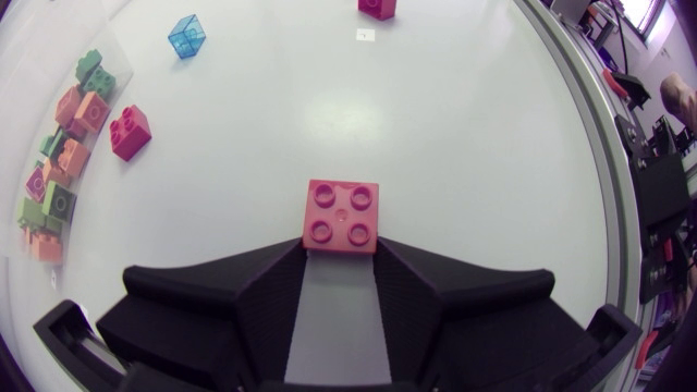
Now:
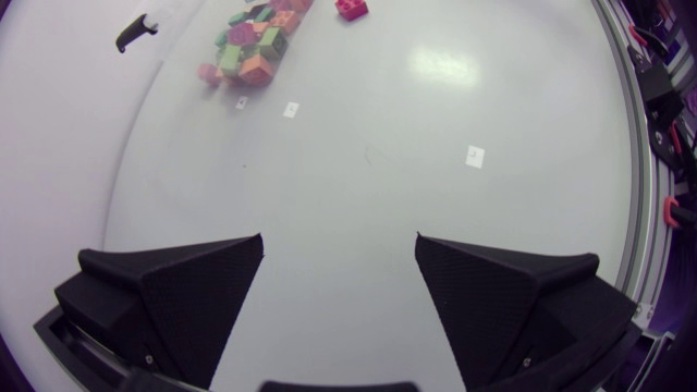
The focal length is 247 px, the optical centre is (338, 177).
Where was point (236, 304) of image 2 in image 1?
on the gripper
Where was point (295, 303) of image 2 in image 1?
out of view
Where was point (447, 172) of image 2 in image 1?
out of view
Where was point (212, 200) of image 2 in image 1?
out of view
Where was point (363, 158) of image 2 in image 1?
out of view
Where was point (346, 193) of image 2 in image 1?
out of view
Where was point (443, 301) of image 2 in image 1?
on the gripper
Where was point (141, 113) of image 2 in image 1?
out of view
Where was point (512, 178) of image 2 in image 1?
out of view
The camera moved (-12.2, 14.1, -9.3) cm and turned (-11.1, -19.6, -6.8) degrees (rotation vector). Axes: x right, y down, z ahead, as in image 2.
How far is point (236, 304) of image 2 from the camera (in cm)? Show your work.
Match in image 1: it moves with the camera, so can't triangulate
Estimated depth ≈ 7.8 cm
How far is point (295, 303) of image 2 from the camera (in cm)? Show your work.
Match in image 1: out of view, so can't triangulate
Estimated depth ≈ 21.9 cm
